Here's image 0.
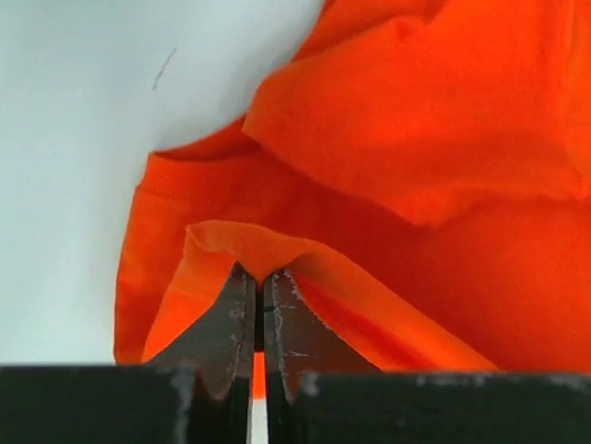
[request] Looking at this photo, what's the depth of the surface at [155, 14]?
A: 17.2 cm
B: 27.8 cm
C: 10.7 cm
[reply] B
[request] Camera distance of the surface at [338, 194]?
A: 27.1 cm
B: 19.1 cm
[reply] A
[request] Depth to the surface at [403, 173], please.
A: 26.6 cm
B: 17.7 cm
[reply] A
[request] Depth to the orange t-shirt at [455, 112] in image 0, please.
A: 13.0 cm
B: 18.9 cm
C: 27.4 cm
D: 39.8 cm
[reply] C
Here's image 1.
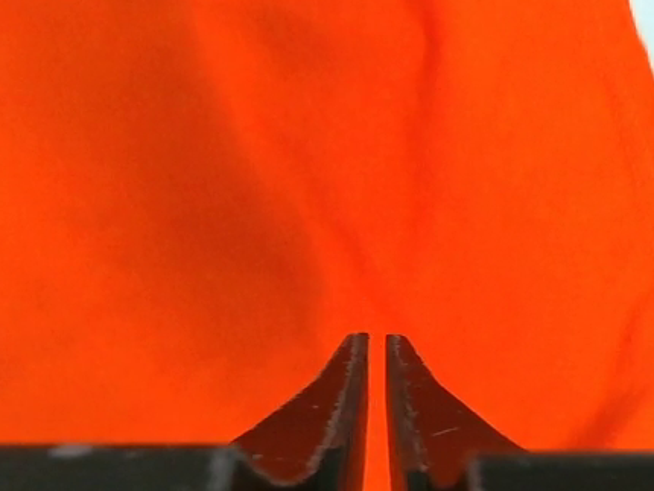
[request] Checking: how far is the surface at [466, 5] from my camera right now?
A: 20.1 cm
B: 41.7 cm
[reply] A
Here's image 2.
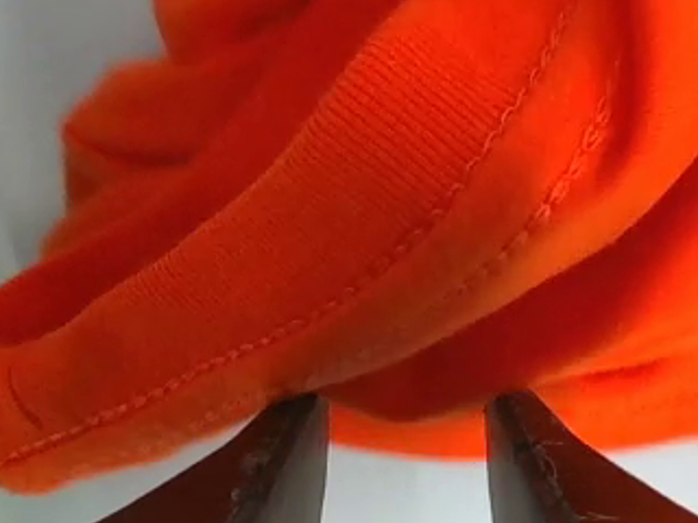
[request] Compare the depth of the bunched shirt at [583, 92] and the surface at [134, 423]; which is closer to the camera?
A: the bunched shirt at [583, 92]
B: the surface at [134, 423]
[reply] A
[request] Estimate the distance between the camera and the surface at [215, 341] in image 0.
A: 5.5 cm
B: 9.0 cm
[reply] B
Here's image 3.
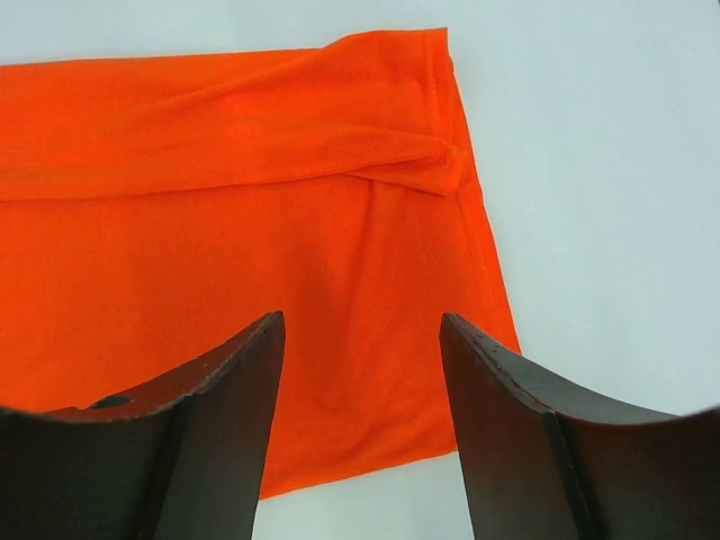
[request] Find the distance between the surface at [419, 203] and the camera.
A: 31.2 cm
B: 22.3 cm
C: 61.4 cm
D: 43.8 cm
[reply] A
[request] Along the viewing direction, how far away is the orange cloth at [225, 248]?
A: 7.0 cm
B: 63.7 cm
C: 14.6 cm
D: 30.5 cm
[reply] D
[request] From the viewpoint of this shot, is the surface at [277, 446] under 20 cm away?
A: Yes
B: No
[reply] B
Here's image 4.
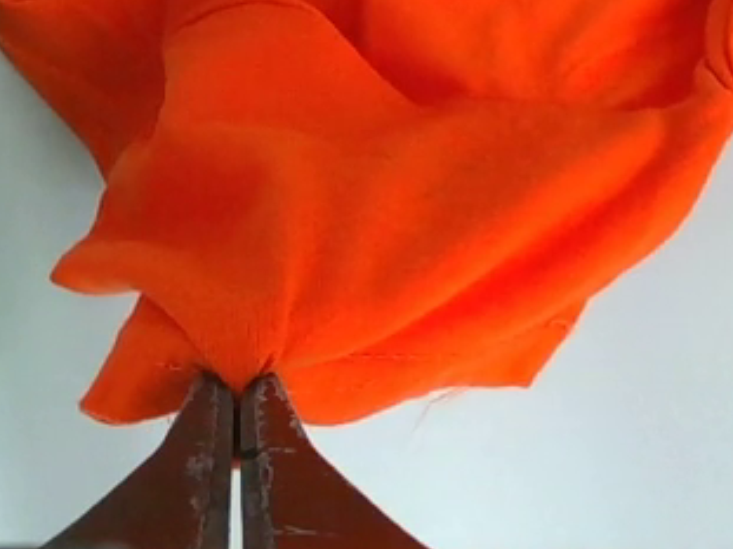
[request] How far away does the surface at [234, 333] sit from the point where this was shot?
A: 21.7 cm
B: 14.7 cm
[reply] B
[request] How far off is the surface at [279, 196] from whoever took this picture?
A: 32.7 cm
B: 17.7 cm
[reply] B
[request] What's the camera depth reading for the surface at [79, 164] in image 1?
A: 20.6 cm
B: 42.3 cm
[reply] A
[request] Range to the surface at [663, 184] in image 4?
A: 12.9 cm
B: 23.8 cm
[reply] B
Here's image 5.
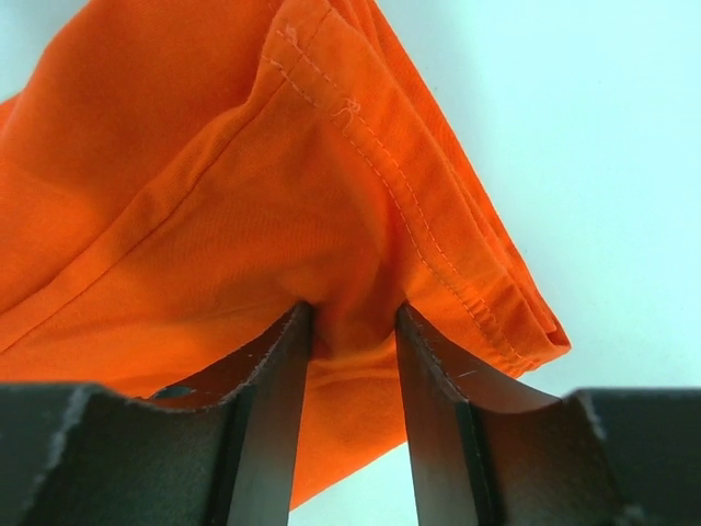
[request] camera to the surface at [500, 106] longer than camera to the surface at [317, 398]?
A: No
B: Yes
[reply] A
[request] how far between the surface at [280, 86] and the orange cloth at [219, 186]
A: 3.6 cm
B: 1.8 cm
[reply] A
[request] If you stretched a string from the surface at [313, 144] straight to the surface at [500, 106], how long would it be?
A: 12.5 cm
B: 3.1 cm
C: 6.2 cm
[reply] C
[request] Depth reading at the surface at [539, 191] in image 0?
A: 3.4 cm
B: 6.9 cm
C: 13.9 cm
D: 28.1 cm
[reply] D
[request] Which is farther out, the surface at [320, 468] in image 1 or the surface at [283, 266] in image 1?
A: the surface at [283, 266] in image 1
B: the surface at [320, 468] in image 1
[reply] A
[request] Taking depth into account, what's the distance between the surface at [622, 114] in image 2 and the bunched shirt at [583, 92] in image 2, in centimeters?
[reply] 0.6 cm
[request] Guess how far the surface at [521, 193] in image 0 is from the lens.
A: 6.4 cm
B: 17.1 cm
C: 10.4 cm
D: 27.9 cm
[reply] D
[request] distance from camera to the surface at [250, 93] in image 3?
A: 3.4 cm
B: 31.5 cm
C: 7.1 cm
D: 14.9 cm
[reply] B
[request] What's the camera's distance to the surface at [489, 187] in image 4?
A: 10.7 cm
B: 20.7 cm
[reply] B
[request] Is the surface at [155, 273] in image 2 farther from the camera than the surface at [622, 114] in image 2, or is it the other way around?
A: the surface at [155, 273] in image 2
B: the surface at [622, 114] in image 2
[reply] A
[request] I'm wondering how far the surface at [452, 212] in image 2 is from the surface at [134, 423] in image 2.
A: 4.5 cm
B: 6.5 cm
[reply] B
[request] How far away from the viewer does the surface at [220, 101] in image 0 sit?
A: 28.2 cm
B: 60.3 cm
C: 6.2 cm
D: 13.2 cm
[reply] A
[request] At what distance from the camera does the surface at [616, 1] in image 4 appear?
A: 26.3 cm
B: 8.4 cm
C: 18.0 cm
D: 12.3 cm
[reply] A
